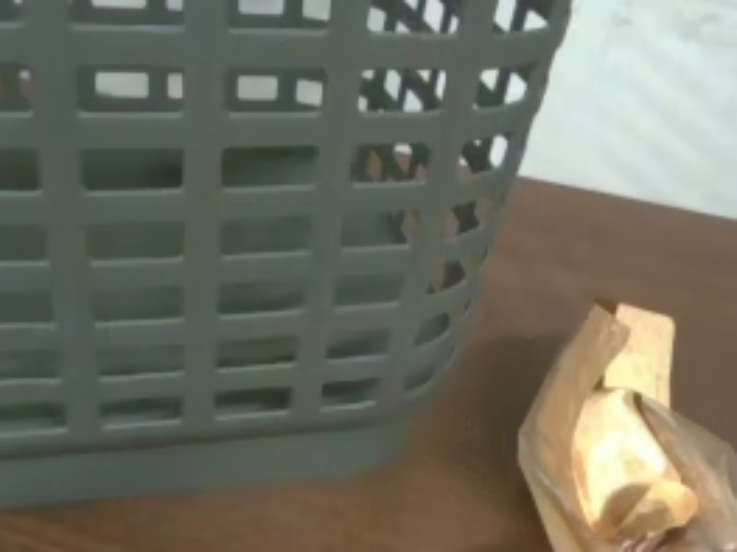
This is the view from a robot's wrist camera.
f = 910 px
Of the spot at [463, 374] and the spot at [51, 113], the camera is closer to the spot at [51, 113].
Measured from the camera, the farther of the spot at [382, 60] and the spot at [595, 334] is the spot at [595, 334].
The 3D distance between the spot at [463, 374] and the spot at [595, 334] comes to 7.2 cm.
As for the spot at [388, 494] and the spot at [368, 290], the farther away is the spot at [388, 494].
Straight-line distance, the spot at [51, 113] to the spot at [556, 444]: 20.9 cm.
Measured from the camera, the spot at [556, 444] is 33.3 cm away.
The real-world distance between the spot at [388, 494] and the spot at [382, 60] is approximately 18.1 cm.
